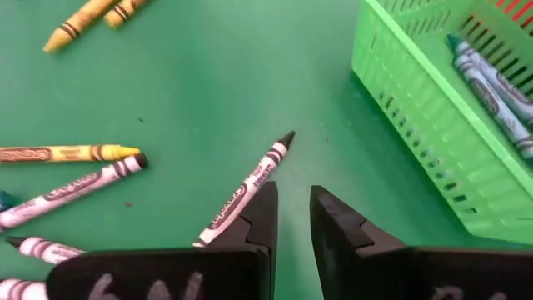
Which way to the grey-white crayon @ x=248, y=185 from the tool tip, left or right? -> left
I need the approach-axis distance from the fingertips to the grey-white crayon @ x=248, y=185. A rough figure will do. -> 4cm
